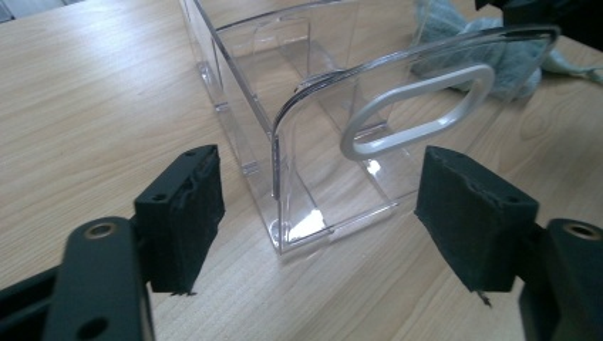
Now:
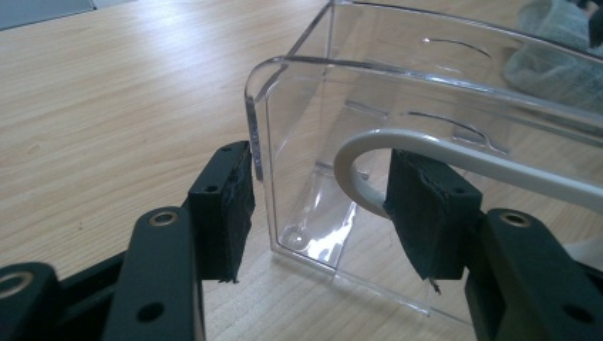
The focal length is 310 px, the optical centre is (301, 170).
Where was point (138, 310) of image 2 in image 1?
on the gripper
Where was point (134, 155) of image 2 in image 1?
[51, 168]
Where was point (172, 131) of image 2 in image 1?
[90, 141]
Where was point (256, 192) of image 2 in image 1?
hidden
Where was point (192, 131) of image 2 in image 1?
[110, 139]
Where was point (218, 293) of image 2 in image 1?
hidden
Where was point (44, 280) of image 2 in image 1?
on the gripper
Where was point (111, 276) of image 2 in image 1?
on the gripper
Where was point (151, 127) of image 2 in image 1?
[68, 139]
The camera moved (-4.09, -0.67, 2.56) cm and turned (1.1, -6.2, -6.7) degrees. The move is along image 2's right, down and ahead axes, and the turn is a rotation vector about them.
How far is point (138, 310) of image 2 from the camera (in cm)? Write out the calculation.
Match in image 1: it moves with the camera, so can't triangulate
Depth by eye ≈ 5.1 cm
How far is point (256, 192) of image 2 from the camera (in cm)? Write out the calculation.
Match in image 1: hidden, so can't triangulate
Depth by eye ≈ 22.2 cm
